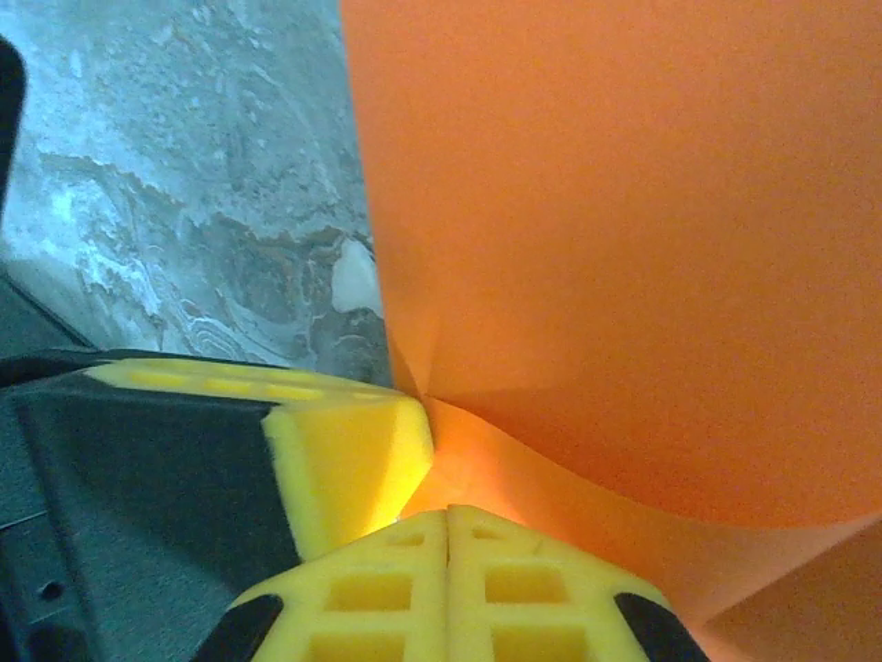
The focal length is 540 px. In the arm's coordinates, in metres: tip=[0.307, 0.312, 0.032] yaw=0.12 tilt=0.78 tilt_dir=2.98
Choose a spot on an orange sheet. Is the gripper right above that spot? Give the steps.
Orange sheet: at (623, 196)
Going straight down, the gripper lands at: (505, 497)
Gap right in the image ≈ 0.021 m
Gap up in the image ≈ 0.056 m
Image right, in the arm's axes = (cos(yaw), sin(yaw)) = (cos(0.12), sin(0.12)) = (0.993, 0.120)
Image up, in the arm's axes = (-sin(yaw), cos(yaw)) = (-0.120, 0.993)
Move = gap right × image right + gap up × image up = 0.021 × (0.993, 0.120) + 0.056 × (-0.120, 0.993) = (0.014, 0.058) m
New position = tip + move = (0.307, 0.312) + (0.014, 0.058) = (0.321, 0.370) m
Length of the move = √(0.014² + 0.058²) = 0.060 m
Lined up (within 0.02 m)? 0.060 ≥ 0.02, so no
